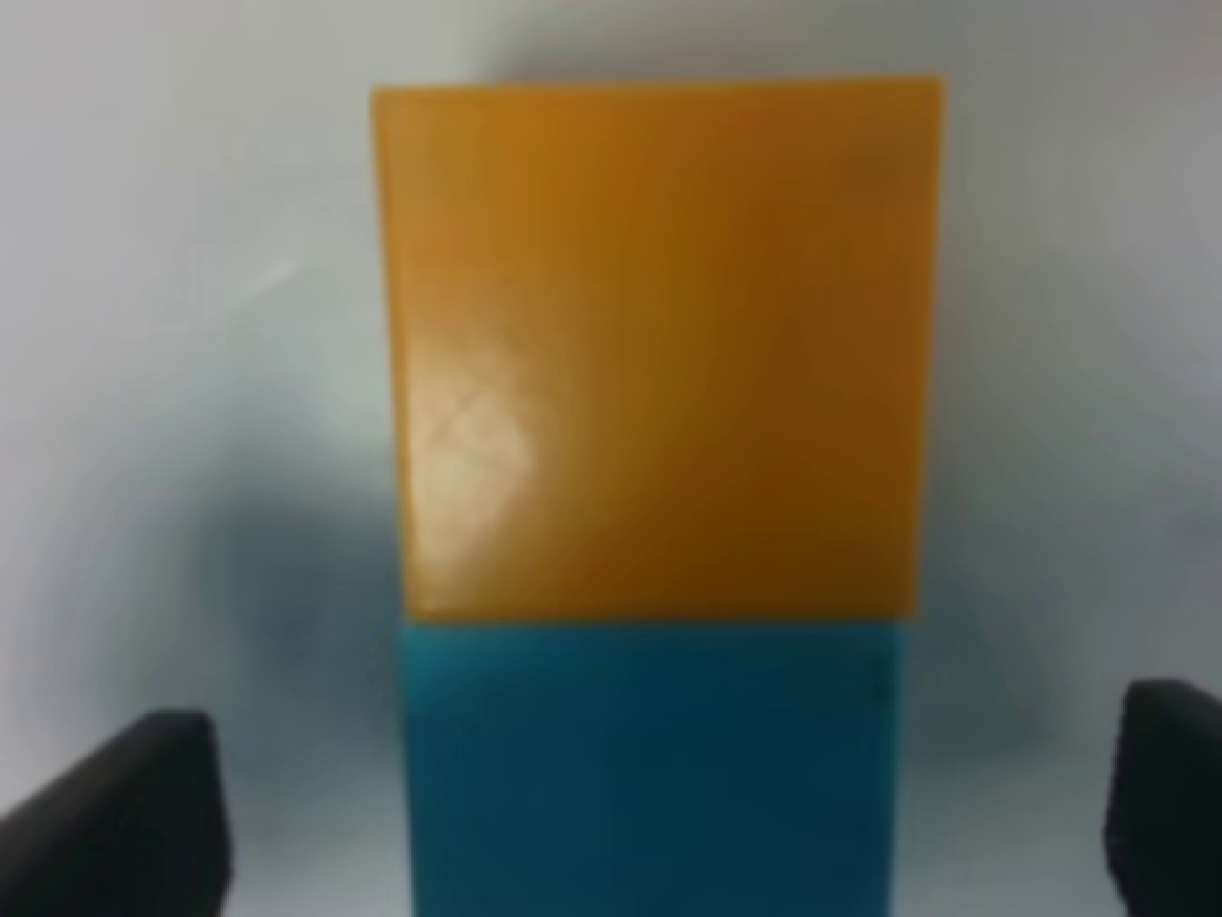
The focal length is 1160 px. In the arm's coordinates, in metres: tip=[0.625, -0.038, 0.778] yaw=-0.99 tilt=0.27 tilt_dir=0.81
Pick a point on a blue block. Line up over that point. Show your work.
Blue block: pixel (650, 767)
Going straight down, the gripper lands at: (639, 749)
Error right in the picture: about 0.001 m
Error up in the picture: about 0.005 m
Picture right, in the arm's axes = (cos(yaw), sin(yaw)) = (cos(-0.99), sin(-0.99)) = (0.549, -0.836)
Picture up, in the arm's axes = (-sin(yaw), cos(yaw)) = (0.836, 0.549)
Move = error right * picture right + error up * picture up = 0.001 * (0.549, -0.836) + 0.005 * (0.836, 0.549) = (0.005, 0.002) m
New position = tip + move = (0.625, -0.038) + (0.005, 0.002) = (0.630, -0.036) m
Length of the move = sqrt(0.005^2 + 0.002^2) = 0.005 m
Lined up already (within 0.02 m)? 0.005 < 0.02, so yes
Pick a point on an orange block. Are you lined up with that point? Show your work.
Orange block: pixel (659, 344)
Going straight down, the gripper lands at: (639, 749)
Error right in the picture: about 0.001 m
Error up in the picture: about 0.042 m
Picture right, in the arm's axes = (cos(yaw), sin(yaw)) = (cos(-0.99), sin(-0.99)) = (0.549, -0.836)
Picture up, in the arm's axes = (-sin(yaw), cos(yaw)) = (0.836, 0.549)
Move = error right * picture right + error up * picture up = 0.001 * (0.549, -0.836) + 0.042 * (0.836, 0.549) = (0.036, 0.022) m
New position = tip + move = (0.625, -0.038) + (0.036, 0.022) = (0.661, -0.016) m
Length of the move = sqrt(0.036^2 + 0.022^2) = 0.042 m
Lined up (within 0.02 m)? 0.042 >= 0.02, so no
